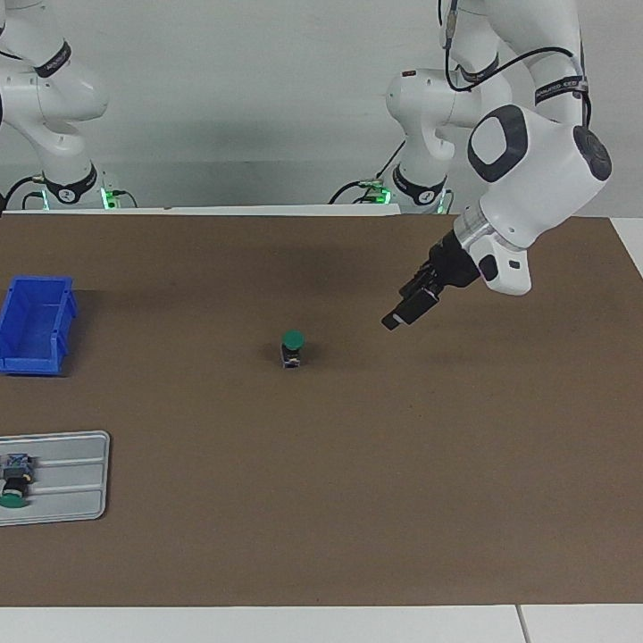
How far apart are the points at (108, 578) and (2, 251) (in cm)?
71.6
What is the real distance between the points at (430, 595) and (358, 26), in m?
1.42
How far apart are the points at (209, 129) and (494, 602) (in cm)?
150.4
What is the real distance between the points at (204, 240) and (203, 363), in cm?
31.2
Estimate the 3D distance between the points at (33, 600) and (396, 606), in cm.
51.7
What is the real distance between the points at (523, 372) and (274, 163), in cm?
118.4
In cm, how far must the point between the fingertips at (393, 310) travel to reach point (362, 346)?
19.2
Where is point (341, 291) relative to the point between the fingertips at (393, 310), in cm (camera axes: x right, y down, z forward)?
-3.6, -4.3, 25.5
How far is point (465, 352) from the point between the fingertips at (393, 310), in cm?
26.1
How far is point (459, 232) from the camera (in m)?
0.72
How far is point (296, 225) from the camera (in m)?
1.23
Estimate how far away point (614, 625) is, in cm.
77.7
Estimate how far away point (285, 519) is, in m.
0.86
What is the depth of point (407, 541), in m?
0.84
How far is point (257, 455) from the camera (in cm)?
91.2
